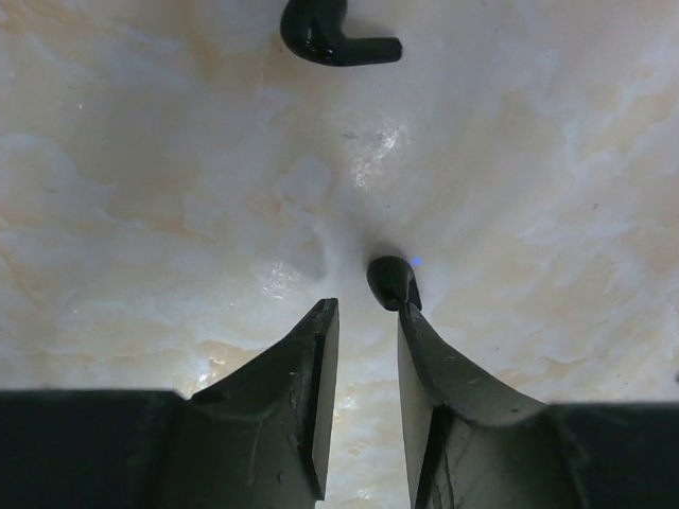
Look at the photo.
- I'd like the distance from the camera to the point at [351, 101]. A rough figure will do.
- 5 inches
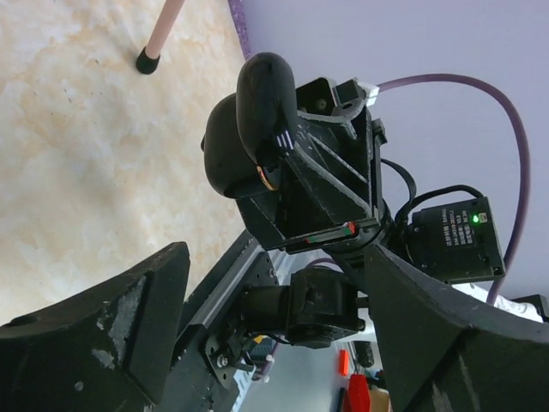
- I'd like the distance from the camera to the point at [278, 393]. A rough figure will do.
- 22 inches
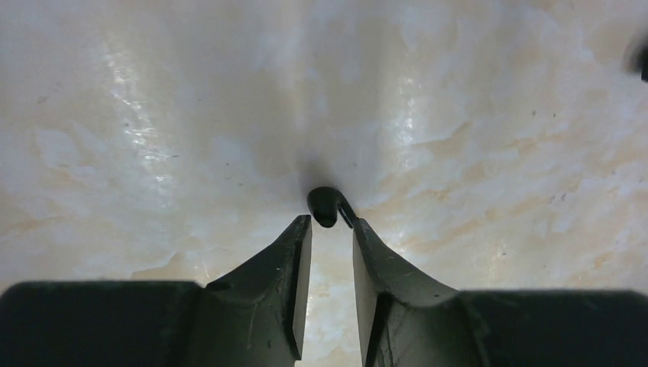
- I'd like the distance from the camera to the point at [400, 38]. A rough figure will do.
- 5 inches
